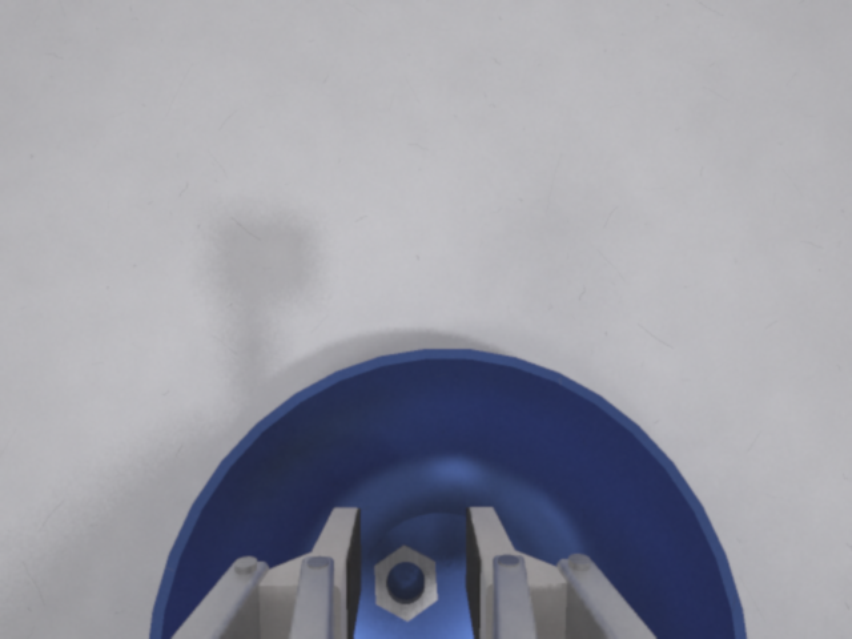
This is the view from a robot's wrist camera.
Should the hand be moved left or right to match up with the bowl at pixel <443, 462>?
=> Right
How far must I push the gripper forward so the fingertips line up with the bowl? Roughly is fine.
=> 4 cm
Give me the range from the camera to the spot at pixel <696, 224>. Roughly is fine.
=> 25 cm
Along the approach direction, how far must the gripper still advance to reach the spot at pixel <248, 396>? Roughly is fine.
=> 6 cm
